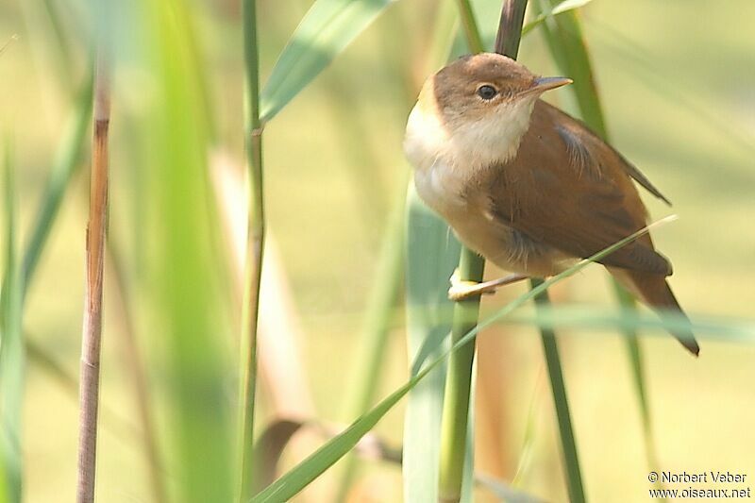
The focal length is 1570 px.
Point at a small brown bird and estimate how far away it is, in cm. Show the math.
Position in the image: (528, 180)
Edge pixels: (424, 90), (698, 347)
Apparent span = sqrt((698 - 424)^2 + (347 - 90)^2) = 376 px
True span: about 11.7 cm
Depth = focal length * true span / apparent span = 1570 * 11.7 / 376 = 48.9 cm
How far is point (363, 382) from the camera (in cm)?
45.1
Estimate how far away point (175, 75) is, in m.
0.28
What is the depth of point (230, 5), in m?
0.60
